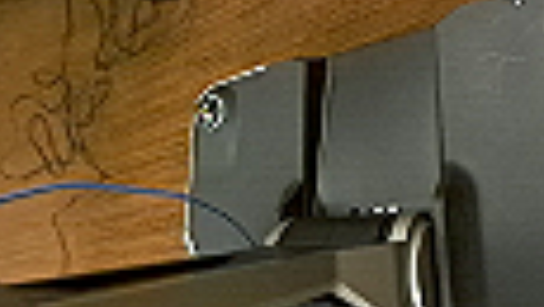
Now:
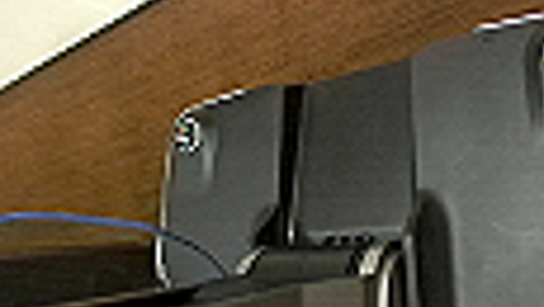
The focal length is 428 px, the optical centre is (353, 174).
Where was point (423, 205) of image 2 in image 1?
[451, 176]
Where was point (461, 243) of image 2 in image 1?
[490, 211]
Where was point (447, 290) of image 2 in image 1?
[476, 258]
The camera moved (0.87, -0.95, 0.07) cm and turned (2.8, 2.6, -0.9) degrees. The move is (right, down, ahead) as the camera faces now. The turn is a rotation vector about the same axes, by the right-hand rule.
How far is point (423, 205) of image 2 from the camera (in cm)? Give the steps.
Same point in image 1: (451, 176)
Lens distortion: small
Corrected for the turn = (451, 176) rotated by (-2.8, -2.6, 0.9) degrees = (431, 198)
Disparity in x = 431 - 423 = 8 px, too small to triangulate
Depth: about 46.5 cm
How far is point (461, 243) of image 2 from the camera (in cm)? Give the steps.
Same point in image 1: (490, 211)
Lens distortion: small
Corrected for the turn = (490, 211) rotated by (-2.8, -2.6, 0.9) degrees = (469, 234)
Disparity in y = 234 - 243 = -9 px, too small to triangulate
Depth: about 44.0 cm
